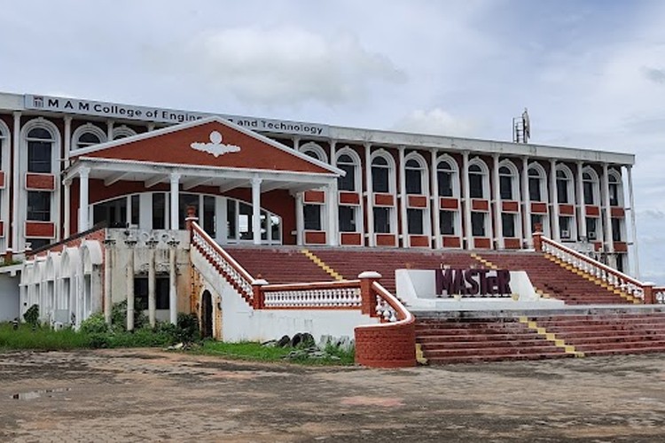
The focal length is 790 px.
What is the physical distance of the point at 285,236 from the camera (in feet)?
128

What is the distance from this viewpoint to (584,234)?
164 feet

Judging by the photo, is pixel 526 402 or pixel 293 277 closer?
pixel 526 402

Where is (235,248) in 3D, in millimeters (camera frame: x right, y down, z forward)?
(-3445, 960, 28109)

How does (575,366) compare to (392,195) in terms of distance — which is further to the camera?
(392,195)

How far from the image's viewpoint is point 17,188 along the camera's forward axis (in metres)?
35.5

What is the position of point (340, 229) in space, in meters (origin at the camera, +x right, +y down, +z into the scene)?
(0.40, 0.40, 42.41)

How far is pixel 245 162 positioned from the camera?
106 feet

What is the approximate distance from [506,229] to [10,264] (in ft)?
92.5

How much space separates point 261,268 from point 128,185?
33.7 feet

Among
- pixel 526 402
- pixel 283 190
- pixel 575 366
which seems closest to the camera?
pixel 526 402

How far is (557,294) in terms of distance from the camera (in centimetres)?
2778

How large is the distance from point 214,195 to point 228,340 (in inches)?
511

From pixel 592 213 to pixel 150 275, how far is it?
110ft

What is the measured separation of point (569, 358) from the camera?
18062 millimetres

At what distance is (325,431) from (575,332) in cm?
1283

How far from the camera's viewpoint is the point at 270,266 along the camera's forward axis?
27.5m

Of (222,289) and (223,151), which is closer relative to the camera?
(222,289)

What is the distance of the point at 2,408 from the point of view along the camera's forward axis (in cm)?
1055

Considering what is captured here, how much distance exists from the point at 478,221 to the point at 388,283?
22.4 meters

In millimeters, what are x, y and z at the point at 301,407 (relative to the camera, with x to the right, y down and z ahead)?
(-420, 2481, 10578)

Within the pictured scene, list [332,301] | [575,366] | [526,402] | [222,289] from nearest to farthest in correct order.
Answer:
[526,402]
[575,366]
[332,301]
[222,289]

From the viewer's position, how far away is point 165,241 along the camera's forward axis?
26.5m
